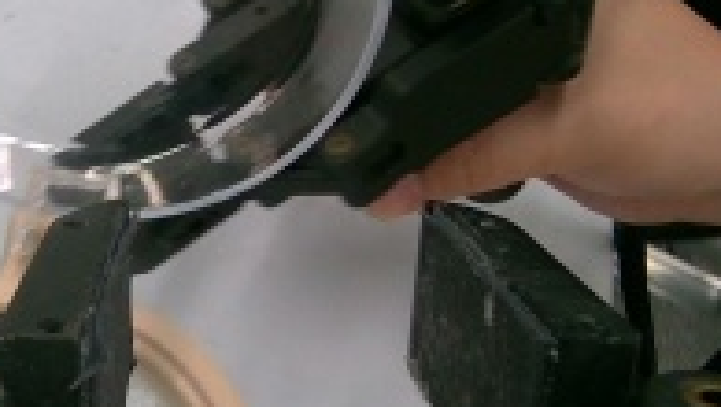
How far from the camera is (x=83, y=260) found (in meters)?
0.09

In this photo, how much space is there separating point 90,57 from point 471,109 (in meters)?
0.17

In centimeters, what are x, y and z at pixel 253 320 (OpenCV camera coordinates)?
(-3.6, 3.9, 26.6)

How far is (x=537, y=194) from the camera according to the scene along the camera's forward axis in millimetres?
365

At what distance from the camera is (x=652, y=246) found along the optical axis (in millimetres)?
1510

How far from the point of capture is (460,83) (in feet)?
0.61

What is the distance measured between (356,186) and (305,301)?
3.79 inches

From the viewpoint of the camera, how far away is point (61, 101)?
0.28 metres

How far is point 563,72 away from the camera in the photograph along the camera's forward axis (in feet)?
0.65

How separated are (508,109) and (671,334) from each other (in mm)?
1344

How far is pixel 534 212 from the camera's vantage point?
1.174 feet

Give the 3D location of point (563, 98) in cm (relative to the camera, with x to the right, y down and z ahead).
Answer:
(4.8, -2.6, 21.5)

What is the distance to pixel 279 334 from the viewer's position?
10.53 inches

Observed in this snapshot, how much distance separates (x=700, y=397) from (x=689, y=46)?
0.17 meters

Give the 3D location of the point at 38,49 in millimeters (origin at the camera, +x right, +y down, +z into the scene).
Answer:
(-122, -59, 293)

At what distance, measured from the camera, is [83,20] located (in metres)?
0.31
